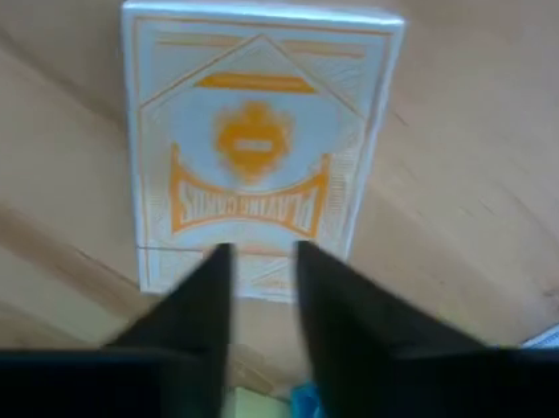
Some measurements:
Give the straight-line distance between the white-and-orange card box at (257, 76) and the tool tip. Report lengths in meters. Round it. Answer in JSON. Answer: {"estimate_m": 0.05}
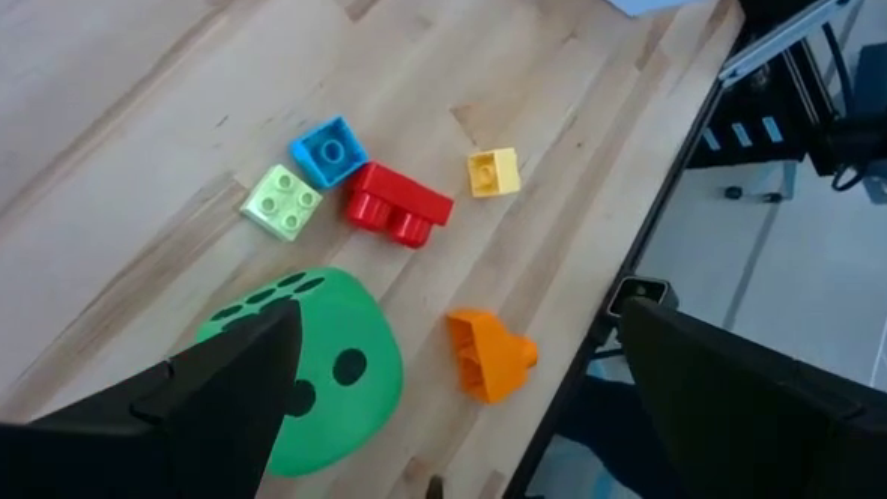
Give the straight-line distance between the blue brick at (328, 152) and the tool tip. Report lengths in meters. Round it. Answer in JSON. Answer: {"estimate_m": 0.21}
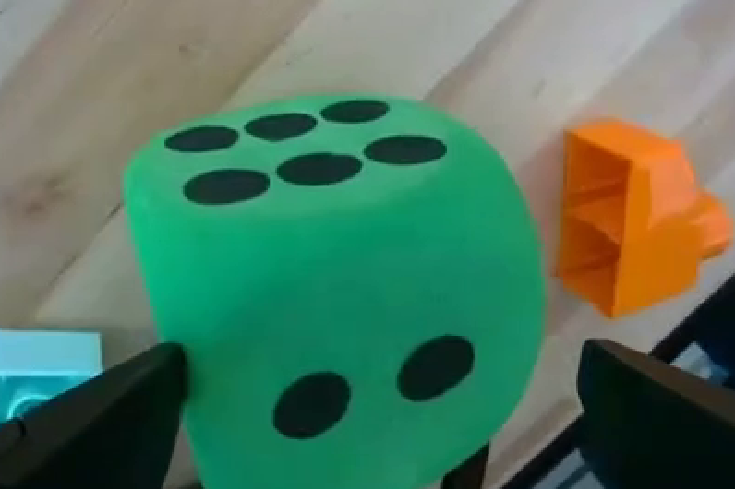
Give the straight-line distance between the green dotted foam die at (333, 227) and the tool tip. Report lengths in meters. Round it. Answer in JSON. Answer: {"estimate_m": 0.03}
